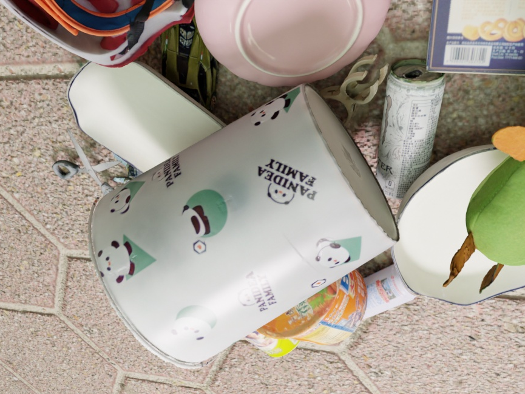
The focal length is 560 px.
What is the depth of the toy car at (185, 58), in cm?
65.3
